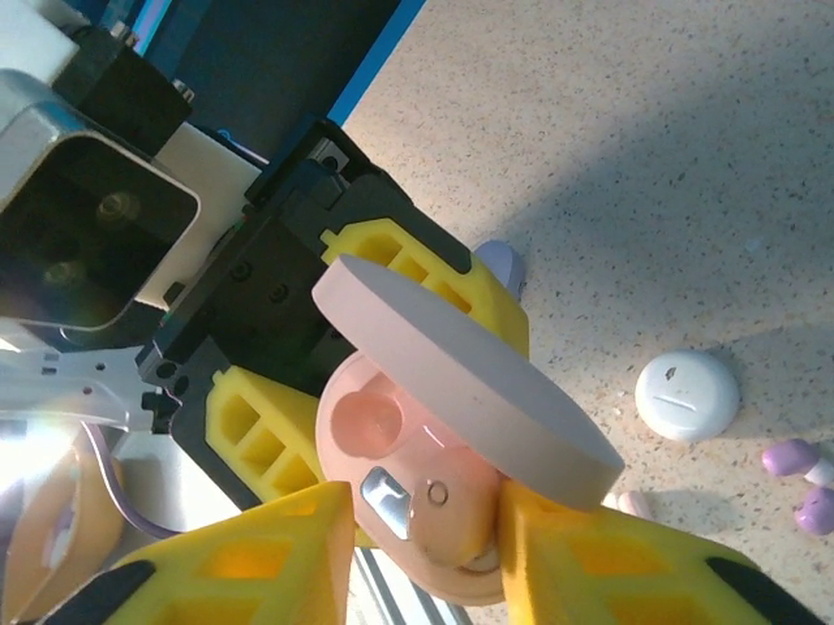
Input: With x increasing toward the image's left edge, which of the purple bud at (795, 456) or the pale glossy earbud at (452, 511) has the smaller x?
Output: the purple bud
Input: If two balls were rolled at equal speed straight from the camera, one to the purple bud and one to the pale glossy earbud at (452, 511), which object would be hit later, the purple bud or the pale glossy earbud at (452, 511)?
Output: the purple bud
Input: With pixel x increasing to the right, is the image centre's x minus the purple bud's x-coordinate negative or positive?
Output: negative
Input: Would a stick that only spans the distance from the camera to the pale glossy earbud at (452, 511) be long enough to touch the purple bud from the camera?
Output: no
